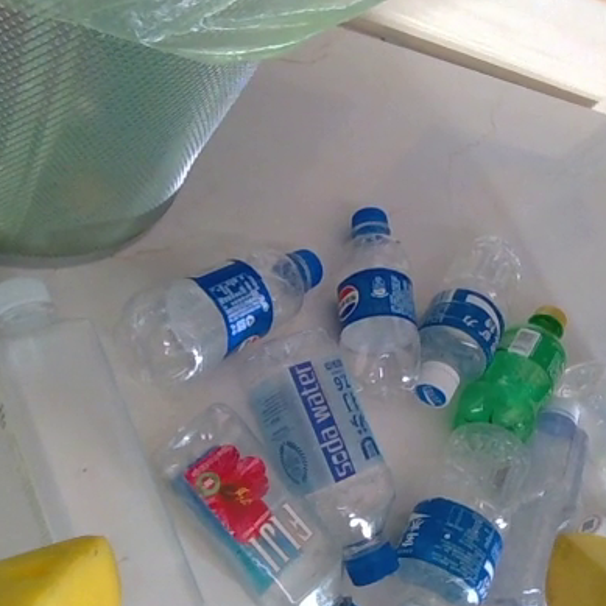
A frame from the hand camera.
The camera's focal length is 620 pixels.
- For a loop over y counting down from height-1 in top-left-origin pixel coordinates, which is reached first, the green bottle at pixel [513, 390] or the red-flower-labelled bottle at pixel [284, 558]?
- The red-flower-labelled bottle
- Suppose the frame gets spun around a half turn. Would the red-flower-labelled bottle at pixel [284, 558] then be to the right or left of the green bottle at pixel [513, 390]?
- Right
- In OpenGL-style texture coordinates with v = 0 at the bottom of the image, which has the smaller v, the red-flower-labelled bottle at pixel [284, 558] or the green bottle at pixel [513, 390]?
- The red-flower-labelled bottle
- If I rotate the picture 90 degrees clockwise, is the gripper below or above the green bottle at pixel [513, 390]?
- Above
